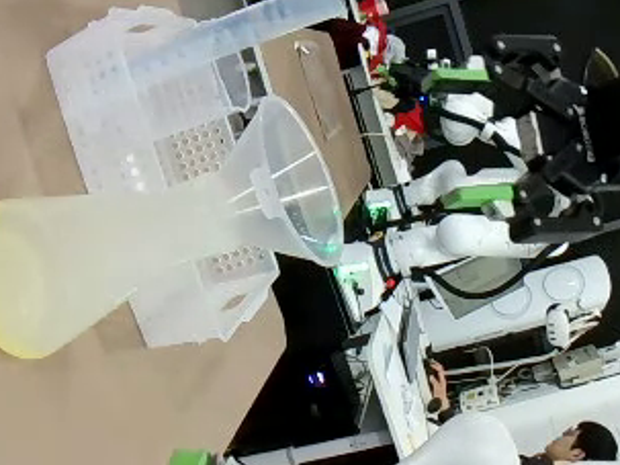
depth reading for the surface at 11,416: 431 millimeters
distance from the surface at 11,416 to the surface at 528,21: 4419 millimeters
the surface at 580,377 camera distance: 4440 millimeters
